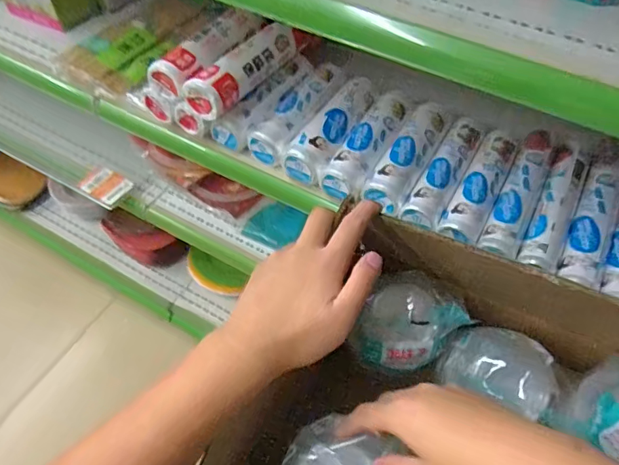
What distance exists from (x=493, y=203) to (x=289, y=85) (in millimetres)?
354

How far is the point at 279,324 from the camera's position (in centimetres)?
35.3

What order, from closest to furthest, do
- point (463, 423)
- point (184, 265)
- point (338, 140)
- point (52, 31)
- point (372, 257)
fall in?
point (463, 423)
point (372, 257)
point (338, 140)
point (52, 31)
point (184, 265)

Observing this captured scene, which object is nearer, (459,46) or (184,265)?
(459,46)

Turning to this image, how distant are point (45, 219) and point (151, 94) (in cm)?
124.1

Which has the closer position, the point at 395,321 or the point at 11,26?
the point at 395,321

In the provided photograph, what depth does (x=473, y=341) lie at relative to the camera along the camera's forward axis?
483 millimetres

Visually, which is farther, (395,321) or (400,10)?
(395,321)

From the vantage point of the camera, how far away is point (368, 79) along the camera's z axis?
75.0 centimetres

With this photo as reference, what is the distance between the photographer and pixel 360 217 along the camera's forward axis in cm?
40.3

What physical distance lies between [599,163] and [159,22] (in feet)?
2.565

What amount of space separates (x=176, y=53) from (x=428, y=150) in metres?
0.376

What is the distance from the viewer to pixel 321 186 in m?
0.652

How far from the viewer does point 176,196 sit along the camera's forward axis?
1115 millimetres

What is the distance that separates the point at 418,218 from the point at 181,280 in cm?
103.0

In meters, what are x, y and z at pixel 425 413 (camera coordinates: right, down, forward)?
(0.084, 0.130, 0.338)

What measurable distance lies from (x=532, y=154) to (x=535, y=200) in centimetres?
7.9

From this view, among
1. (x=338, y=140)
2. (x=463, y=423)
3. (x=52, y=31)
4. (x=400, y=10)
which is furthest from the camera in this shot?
(x=52, y=31)

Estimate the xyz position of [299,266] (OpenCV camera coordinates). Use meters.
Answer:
(-0.008, 0.027, 0.384)

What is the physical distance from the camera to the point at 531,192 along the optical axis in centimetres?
61.2

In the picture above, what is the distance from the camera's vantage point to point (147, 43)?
895 mm

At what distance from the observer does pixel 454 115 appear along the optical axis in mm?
720

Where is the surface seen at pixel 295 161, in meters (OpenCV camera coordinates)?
(-0.019, -0.097, 0.660)
